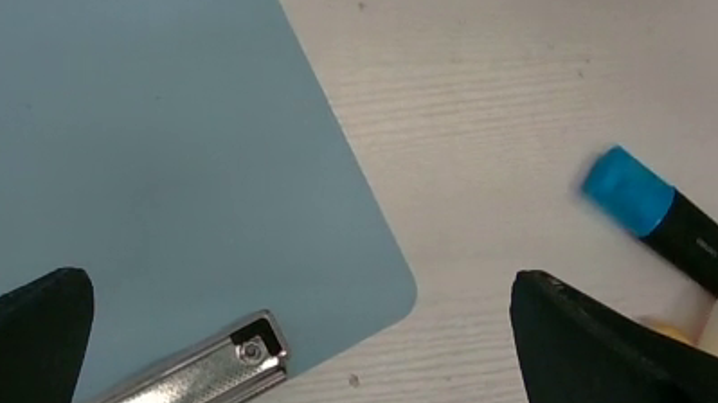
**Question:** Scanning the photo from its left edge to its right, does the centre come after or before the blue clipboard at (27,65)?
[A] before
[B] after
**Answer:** B

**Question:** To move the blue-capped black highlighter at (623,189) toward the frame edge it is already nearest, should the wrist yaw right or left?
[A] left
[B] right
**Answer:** A

